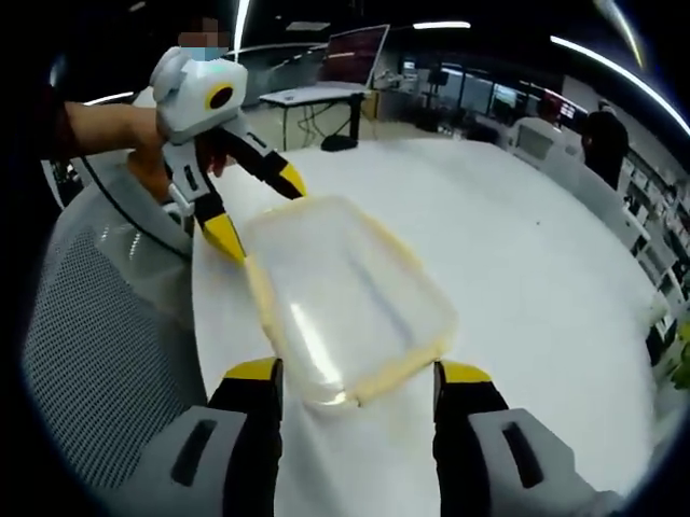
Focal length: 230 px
Looking at this photo, what's the depth of point [262, 151]? 19.1 cm.
camera to point [397, 128] distance pls 367.6 cm.
Tell me the distance from the viewpoint to point [516, 214]. 37.1 cm.
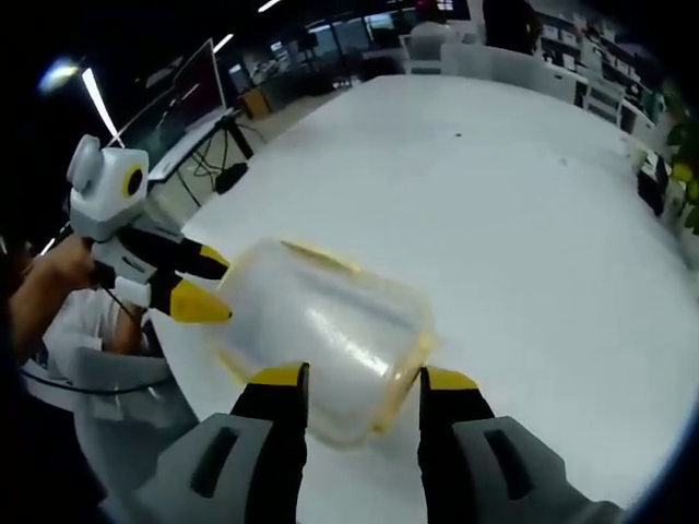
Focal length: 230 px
Looking at this photo, what's the depth of point [434, 199]? 27.0 cm.
camera to the container at pixel [322, 338] distance pls 19.3 cm.
Tell me the distance from the viewpoint to point [247, 178]. 45.8 cm.
